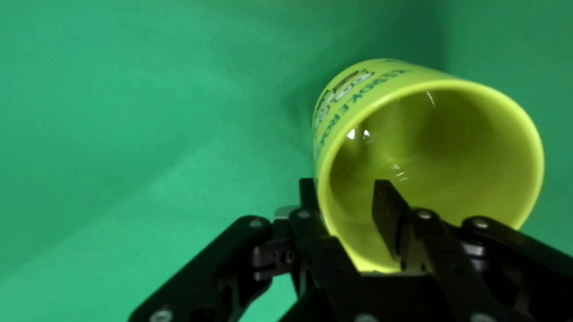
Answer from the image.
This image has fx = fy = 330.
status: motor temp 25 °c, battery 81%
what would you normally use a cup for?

it's normally used for holding drinks.

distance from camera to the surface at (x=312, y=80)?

20.8cm

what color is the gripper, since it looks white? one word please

black

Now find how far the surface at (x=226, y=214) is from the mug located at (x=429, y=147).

14.9cm

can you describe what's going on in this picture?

a black robotic gripper is reaching in from the bottom of the view, with one finger inside the opening of a yellow cup and another just outside its rim. the cup has some printing on its outside, and everything sits against a plain green surface.

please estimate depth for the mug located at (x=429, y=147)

20.1cm

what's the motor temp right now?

25 °c

